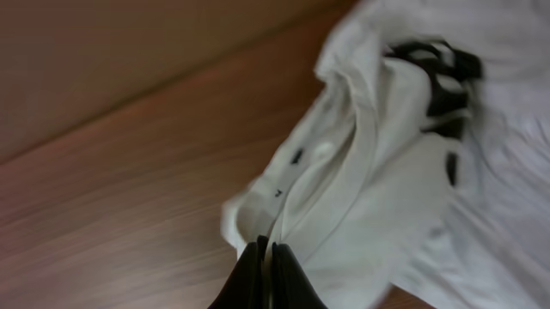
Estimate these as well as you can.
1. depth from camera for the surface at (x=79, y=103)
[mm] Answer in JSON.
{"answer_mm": 341}
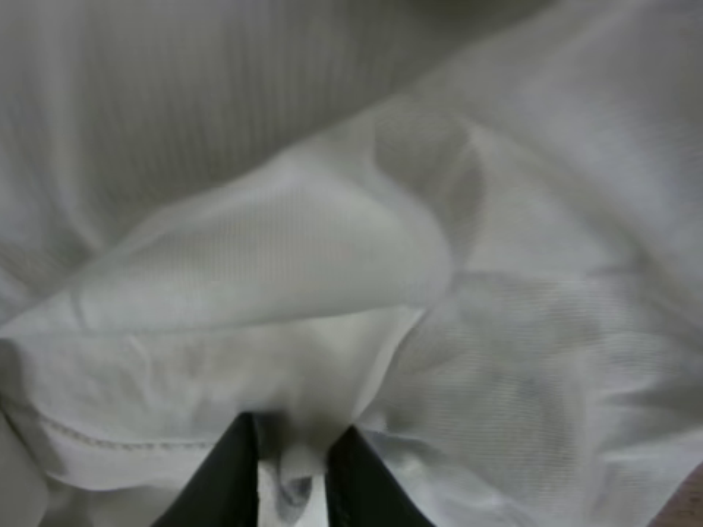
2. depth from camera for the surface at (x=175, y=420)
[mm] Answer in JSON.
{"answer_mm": 92}
